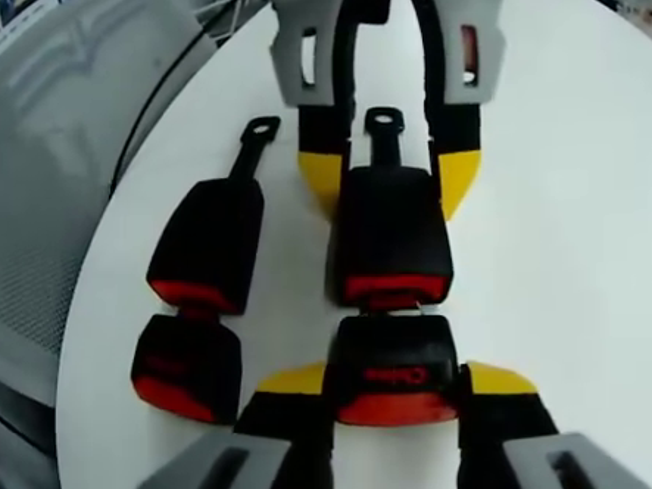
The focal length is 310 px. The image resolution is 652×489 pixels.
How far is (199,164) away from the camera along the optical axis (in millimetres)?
219

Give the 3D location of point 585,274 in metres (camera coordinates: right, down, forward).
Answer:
(0.149, 0.020, 0.135)

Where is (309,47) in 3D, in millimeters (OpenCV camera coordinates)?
(-25, -200, 276)

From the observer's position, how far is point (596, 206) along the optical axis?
156 mm

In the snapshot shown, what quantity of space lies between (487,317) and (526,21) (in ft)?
1.756

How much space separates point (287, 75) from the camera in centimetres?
11.4

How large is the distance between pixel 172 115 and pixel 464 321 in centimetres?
30.5

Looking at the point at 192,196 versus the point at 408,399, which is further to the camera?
the point at 192,196

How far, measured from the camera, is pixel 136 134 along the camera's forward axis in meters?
0.263

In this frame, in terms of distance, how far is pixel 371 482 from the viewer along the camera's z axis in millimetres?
107

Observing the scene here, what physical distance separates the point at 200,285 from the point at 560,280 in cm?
18.5

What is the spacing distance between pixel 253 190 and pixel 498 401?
0.150m

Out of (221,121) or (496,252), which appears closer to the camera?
(496,252)

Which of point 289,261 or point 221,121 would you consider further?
point 221,121

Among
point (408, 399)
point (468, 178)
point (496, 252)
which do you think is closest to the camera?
point (408, 399)

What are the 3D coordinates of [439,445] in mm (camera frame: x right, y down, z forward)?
(45, 90, 110)

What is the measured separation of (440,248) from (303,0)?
0.115 m

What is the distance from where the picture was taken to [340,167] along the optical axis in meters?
0.140

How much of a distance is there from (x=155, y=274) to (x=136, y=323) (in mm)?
52

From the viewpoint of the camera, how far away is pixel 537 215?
16.0cm

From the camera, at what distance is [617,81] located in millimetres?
248

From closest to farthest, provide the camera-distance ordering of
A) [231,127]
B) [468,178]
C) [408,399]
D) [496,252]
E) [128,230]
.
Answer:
[408,399]
[468,178]
[496,252]
[128,230]
[231,127]

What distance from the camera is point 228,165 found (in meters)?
0.213
